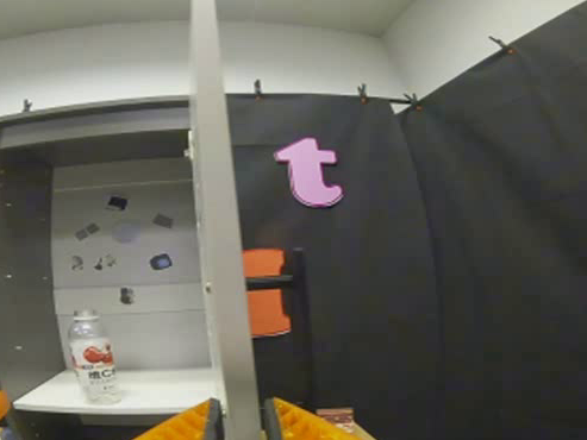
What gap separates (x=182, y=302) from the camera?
0.876 metres

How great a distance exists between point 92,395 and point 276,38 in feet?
7.073

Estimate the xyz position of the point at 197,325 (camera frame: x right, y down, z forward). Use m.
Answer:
(-0.225, 0.279, 0.872)

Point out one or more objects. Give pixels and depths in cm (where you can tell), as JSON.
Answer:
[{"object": "door", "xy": [217, 271]}, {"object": "bottle", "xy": [94, 357], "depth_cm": 56.0}]

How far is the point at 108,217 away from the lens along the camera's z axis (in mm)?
880

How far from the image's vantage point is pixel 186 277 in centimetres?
88.9

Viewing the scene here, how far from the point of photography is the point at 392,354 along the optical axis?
1.179 meters

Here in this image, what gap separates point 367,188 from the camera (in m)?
1.318

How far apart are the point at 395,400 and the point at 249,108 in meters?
1.221

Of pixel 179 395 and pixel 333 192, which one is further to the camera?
pixel 333 192

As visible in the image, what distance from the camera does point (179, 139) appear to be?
749mm

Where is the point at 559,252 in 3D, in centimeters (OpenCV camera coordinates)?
(73.0, 5.9, 89.0)

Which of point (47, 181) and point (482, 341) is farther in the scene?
point (482, 341)

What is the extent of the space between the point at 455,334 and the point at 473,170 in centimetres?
61.0

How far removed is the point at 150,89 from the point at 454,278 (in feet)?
4.820

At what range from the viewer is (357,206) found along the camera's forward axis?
4.229 ft

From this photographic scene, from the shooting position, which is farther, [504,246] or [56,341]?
[504,246]

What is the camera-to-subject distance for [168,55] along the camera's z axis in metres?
1.630
